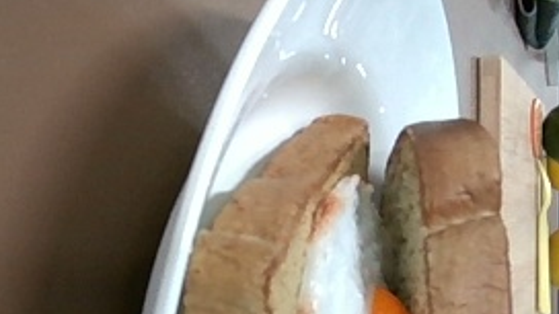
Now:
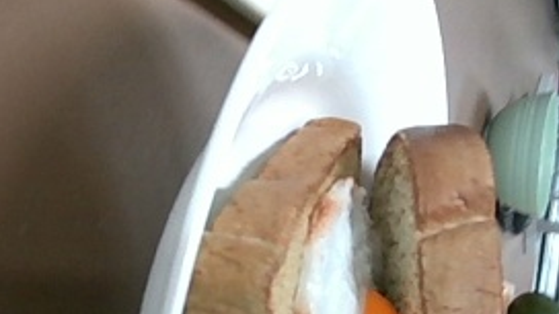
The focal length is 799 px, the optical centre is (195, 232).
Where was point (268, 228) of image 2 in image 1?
moved
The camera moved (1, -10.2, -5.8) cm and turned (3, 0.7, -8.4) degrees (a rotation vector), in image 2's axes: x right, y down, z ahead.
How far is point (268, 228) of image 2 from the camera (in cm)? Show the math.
Match in image 1: it moved, so can't triangulate
Depth by eye: about 16.0 cm
